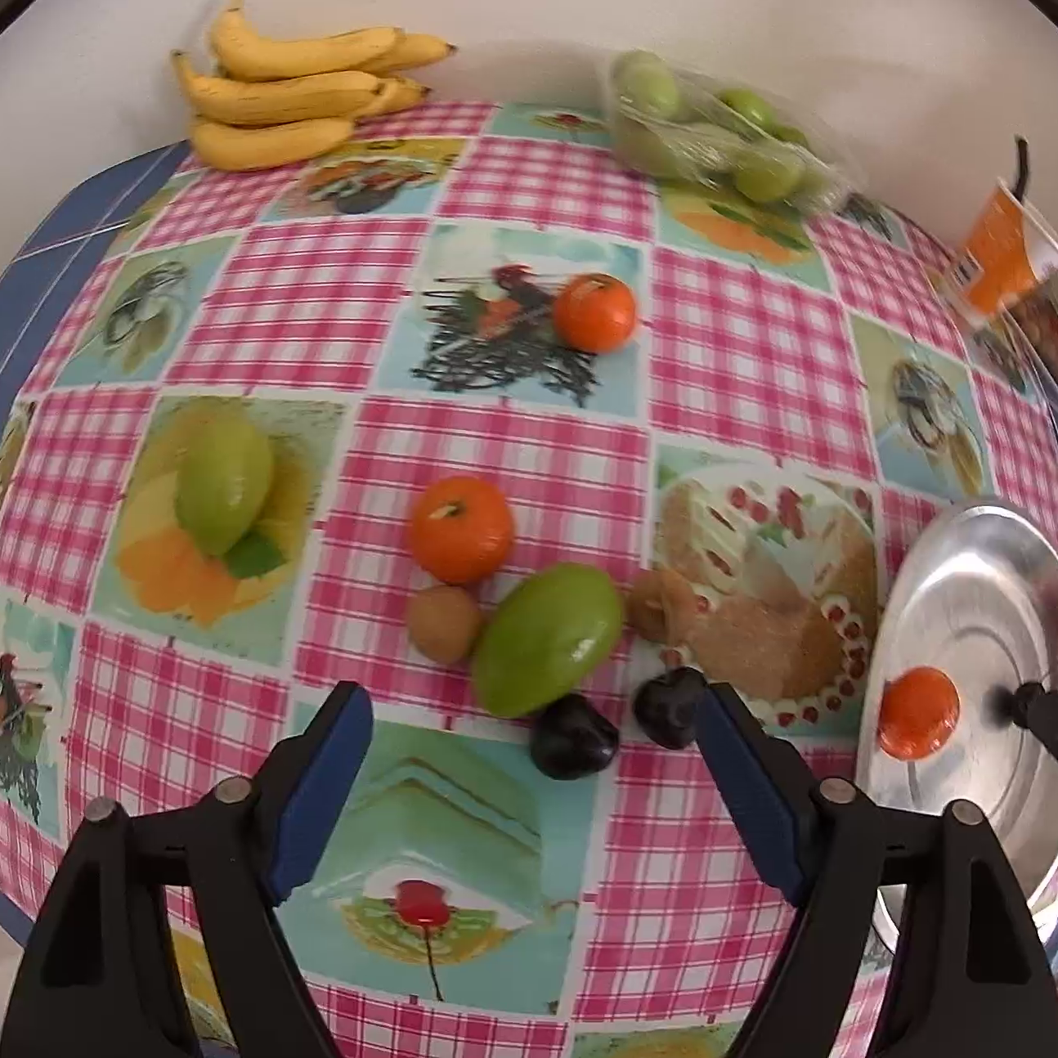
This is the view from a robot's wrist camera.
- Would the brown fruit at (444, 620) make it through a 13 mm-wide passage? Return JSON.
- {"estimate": false}
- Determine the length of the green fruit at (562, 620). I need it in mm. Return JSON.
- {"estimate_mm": 55}
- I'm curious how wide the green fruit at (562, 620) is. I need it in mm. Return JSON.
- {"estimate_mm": 33}
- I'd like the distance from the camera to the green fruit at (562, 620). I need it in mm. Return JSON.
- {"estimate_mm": 146}
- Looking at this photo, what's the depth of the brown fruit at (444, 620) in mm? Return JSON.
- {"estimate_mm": 156}
